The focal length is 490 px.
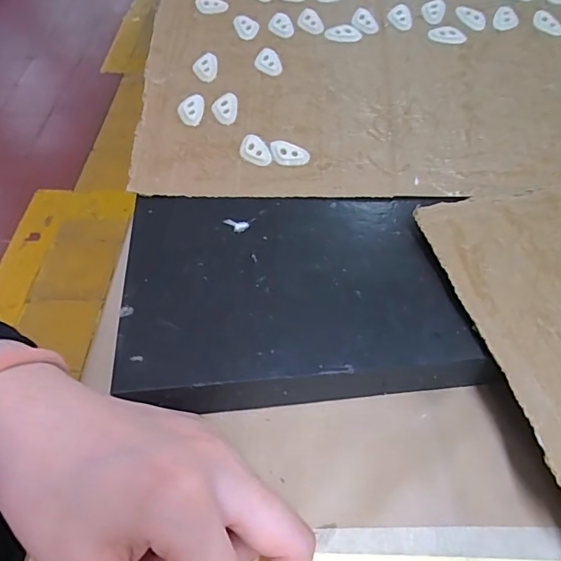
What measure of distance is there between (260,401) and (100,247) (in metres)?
1.180

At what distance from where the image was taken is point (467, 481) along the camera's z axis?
22.1 centimetres

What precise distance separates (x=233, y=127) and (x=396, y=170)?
111 millimetres

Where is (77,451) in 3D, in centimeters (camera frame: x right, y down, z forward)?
(-7.3, 6.1, 17.7)

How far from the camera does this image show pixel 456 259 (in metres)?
0.258

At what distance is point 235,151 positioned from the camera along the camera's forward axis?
0.320 meters

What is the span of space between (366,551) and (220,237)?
17.5 centimetres

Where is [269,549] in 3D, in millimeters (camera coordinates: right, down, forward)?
(-4, 98, 179)

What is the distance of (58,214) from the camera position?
54.26 inches

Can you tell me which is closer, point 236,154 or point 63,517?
point 63,517

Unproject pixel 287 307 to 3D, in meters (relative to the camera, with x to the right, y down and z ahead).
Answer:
(0.004, 0.014, 0.254)

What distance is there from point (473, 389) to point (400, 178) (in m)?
0.132

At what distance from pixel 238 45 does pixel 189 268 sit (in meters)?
0.191

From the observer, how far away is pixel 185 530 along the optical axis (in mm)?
162

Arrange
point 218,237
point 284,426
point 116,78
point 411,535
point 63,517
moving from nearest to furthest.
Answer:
point 63,517 → point 411,535 → point 284,426 → point 218,237 → point 116,78

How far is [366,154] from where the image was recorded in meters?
0.311

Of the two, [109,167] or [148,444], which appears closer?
[148,444]

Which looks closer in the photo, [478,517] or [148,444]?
[148,444]

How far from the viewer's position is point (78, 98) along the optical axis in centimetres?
178.2

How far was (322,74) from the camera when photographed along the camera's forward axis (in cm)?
34.4

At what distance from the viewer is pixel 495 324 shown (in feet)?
0.773

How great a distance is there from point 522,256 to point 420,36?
193mm

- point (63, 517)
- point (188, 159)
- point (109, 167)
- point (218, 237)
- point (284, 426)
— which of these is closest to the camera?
point (63, 517)
